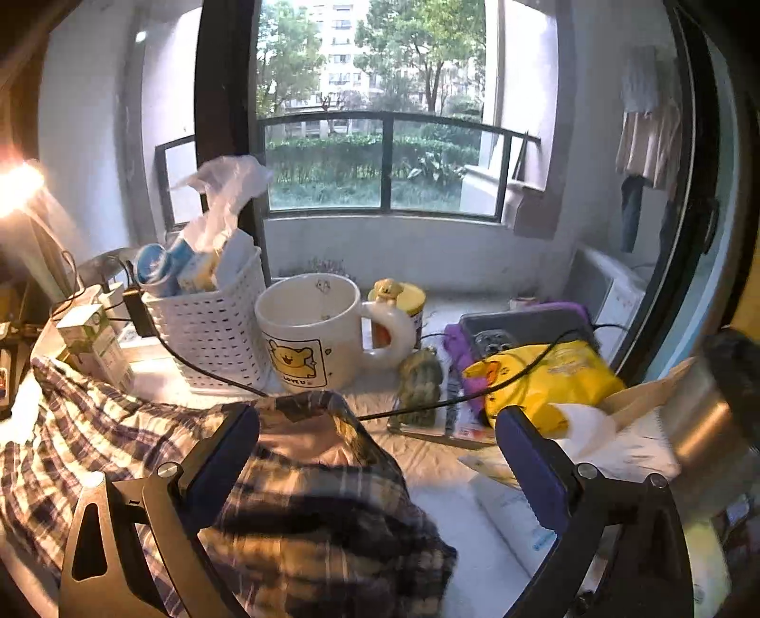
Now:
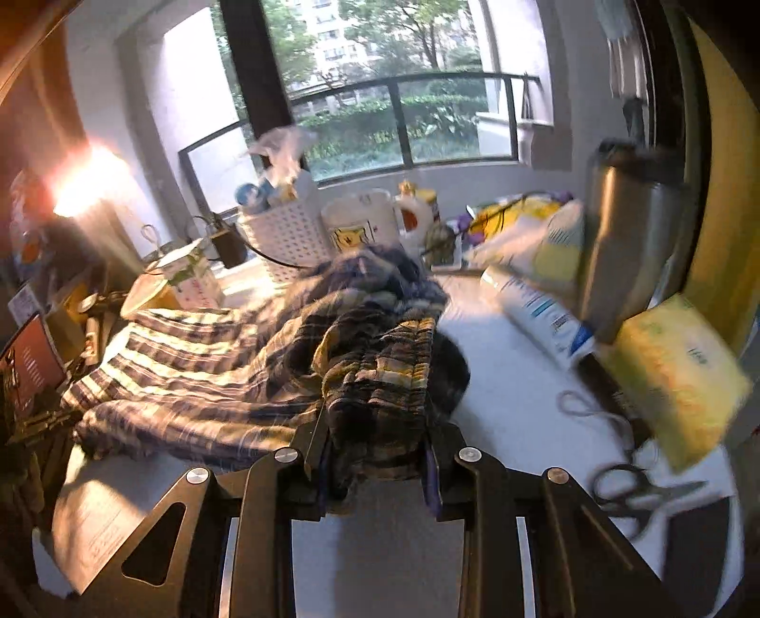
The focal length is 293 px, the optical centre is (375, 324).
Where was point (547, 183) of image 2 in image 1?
[525, 250]
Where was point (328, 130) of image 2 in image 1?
[313, 155]
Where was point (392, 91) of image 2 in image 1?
[385, 126]
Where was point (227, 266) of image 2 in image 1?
[140, 334]
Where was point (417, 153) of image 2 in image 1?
[396, 195]
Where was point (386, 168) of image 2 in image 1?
[361, 209]
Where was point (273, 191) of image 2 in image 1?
[190, 264]
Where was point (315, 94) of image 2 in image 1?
[310, 115]
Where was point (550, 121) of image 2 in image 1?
[541, 187]
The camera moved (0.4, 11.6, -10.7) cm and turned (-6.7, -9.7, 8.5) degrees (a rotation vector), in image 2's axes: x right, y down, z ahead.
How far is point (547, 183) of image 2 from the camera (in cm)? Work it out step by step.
Match in image 1: (525, 250)
Lens distortion: too large to triangulate
Estimated depth: about 155.5 cm
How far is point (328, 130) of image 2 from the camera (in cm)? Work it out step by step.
Match in image 1: (313, 155)
Lens distortion: too large to triangulate
Estimated depth: about 158.8 cm
